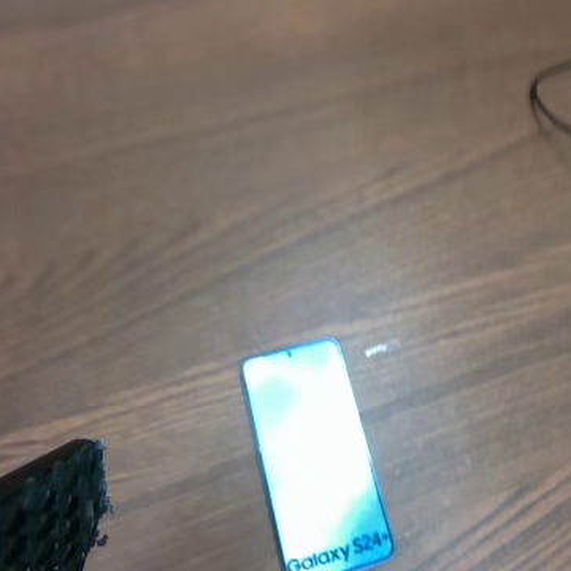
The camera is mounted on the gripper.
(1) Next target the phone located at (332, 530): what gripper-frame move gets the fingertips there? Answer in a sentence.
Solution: You'd move 14 millimeters to the left, 229 millimeters down and 168 millimeters forward.
